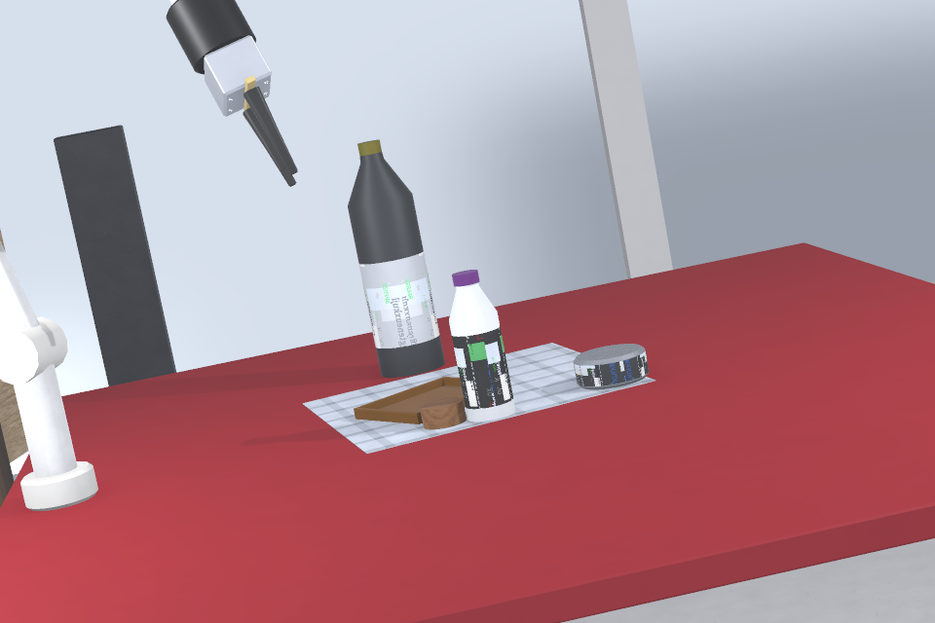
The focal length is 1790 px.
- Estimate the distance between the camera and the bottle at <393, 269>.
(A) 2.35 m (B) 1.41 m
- (A)
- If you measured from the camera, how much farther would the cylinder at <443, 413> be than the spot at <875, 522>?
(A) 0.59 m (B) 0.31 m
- (A)
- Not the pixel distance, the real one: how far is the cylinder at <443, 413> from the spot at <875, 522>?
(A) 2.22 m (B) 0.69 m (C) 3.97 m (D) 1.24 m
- (B)
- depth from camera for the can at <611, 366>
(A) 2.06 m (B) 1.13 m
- (A)
